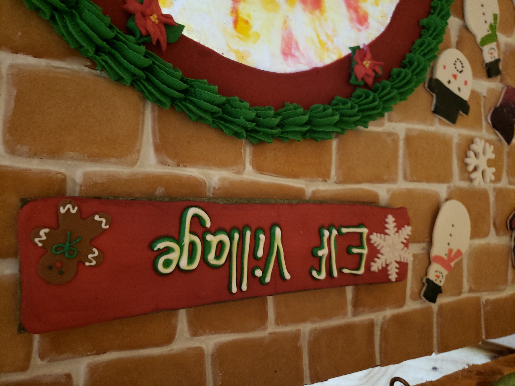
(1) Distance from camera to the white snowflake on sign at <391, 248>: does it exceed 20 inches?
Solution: Yes.
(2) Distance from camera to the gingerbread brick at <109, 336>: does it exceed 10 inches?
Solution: Yes.
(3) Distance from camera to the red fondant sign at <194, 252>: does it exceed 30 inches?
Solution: No.
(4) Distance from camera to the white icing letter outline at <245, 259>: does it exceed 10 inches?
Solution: Yes.
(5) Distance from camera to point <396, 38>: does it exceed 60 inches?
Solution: No.
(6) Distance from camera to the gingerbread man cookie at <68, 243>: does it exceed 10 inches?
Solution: Yes.
